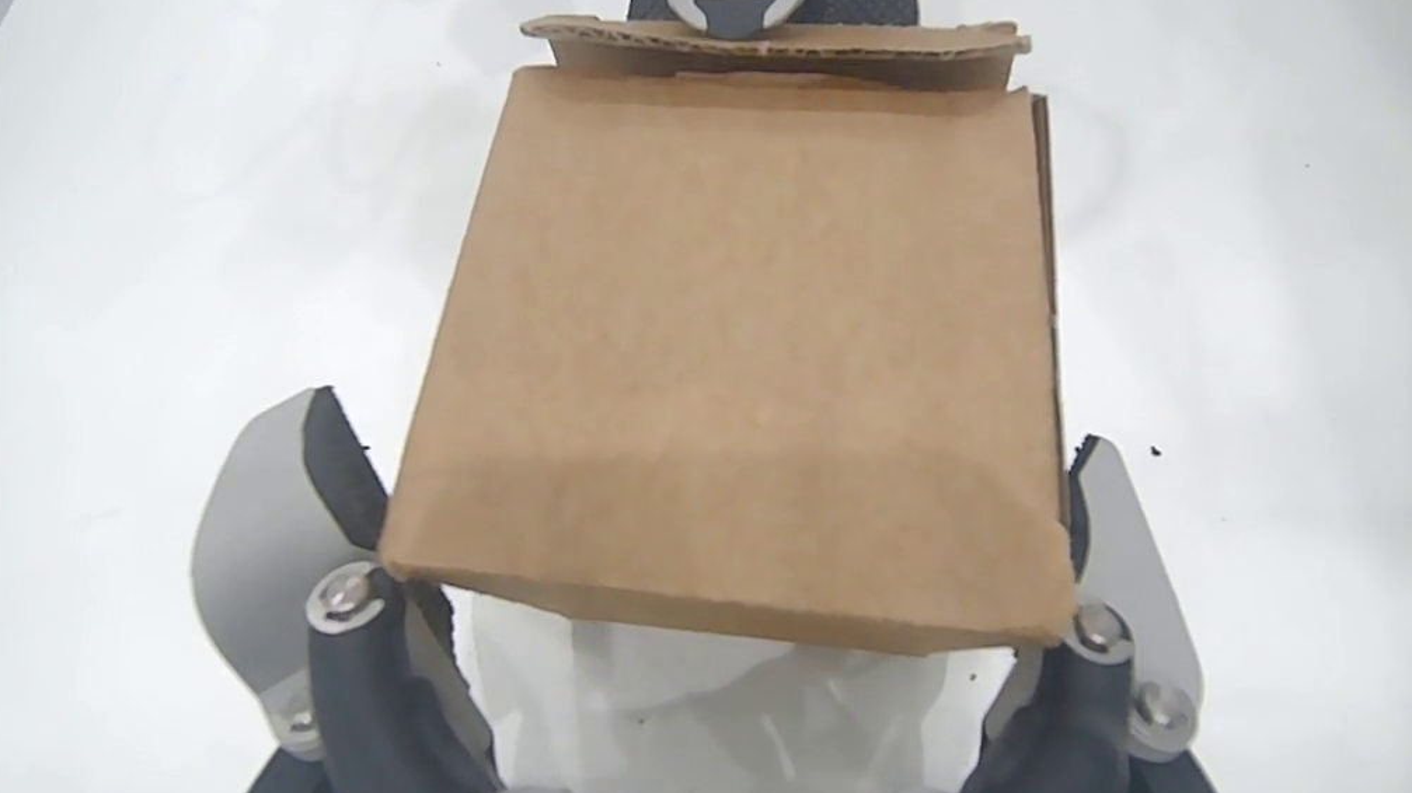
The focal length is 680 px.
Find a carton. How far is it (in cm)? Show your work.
Pixel: (749, 335)
Edge pixels: (438, 330), (1055, 339)
Span in pixels = √((1055 - 438)² + (339 - 330)²) = 617 px
Actual span ≈ 7.8 cm
Depth = focal length · actual span / span in pixels = 680 · 7.8 / 617 = 8.6 cm
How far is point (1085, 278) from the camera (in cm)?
17.6
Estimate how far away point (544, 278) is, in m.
0.09
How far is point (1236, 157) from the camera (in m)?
0.19
